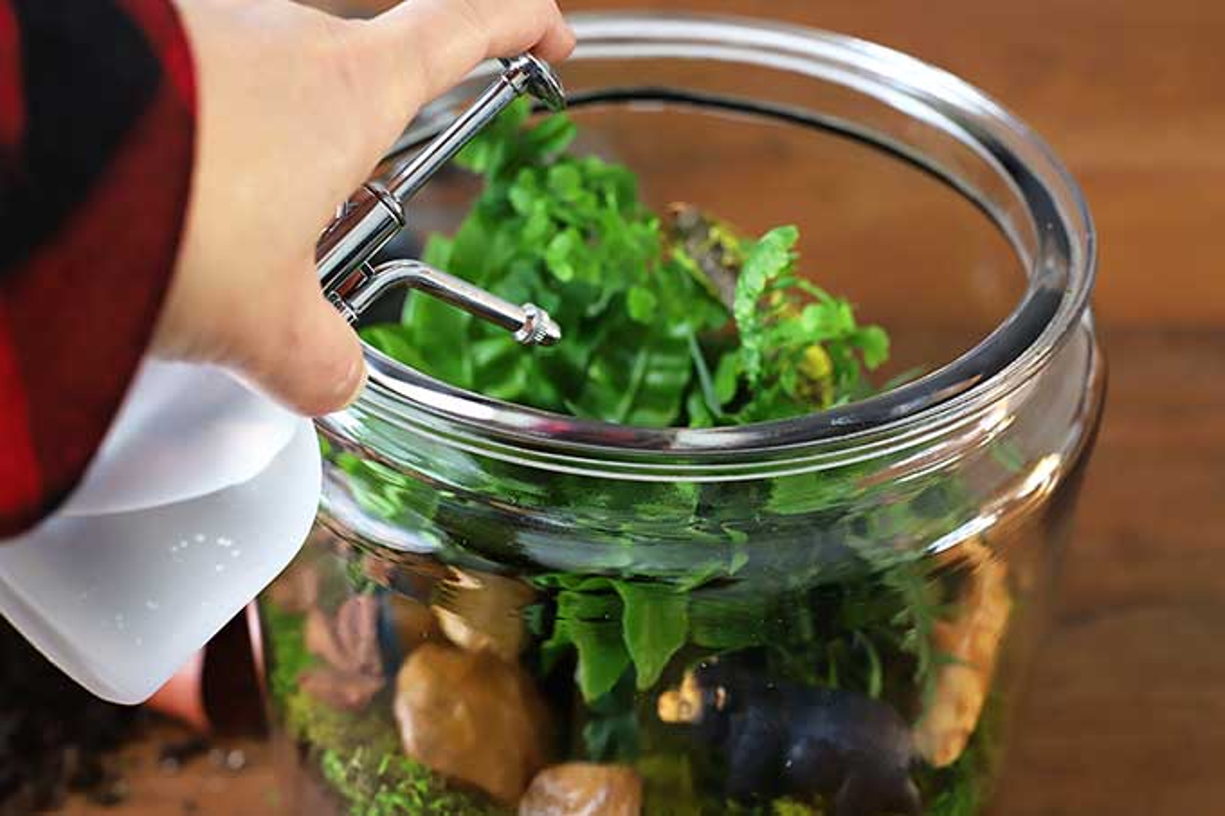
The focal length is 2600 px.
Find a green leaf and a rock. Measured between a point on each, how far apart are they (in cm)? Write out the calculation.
Green leaf: at (653, 627), depth ≈ 58.3 cm
Rock: at (471, 719), depth ≈ 60.5 cm
Difference in the image plane ≈ 4.8 cm
Depth difference = 60.5 - 58.3 = 2.2 cm
Total distance = √(difference in the image plane² + depth difference²) = √(4.8² + 2.2²) = 5.3 cm
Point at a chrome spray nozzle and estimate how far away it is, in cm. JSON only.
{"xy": [395, 195], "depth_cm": 55.1}
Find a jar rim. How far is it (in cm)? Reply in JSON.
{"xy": [838, 424], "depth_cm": 55.4}
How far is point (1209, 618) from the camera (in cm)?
80.5
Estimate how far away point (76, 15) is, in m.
0.444
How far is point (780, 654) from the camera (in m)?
0.600
